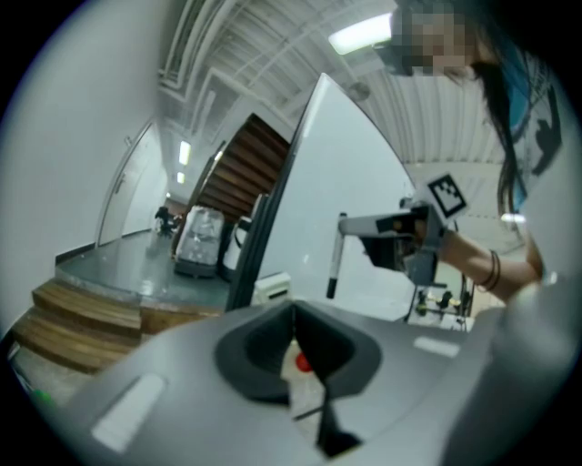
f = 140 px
Question: I'm trying to tell which is farther from the camera, the whiteboard or point (273, 126).
Answer: Of the two, the whiteboard and point (273, 126), the farther is point (273, 126).

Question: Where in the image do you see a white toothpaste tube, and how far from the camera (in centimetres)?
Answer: I don't see the white toothpaste tube anywhere in the frame.

